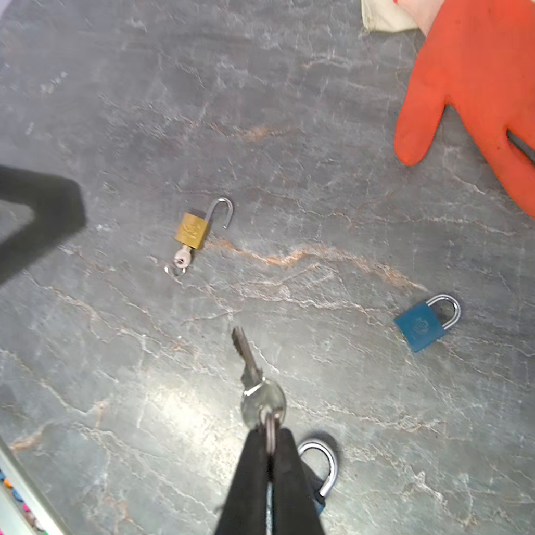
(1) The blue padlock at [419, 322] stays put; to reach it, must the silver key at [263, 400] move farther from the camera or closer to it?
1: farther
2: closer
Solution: 1
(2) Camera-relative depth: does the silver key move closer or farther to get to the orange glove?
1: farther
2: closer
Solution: 1
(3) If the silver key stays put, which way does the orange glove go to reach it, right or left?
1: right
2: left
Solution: 2
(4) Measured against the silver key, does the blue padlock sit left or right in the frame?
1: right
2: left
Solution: 1
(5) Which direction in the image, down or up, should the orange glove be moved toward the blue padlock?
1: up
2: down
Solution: 2
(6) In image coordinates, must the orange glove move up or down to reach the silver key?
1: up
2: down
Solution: 2
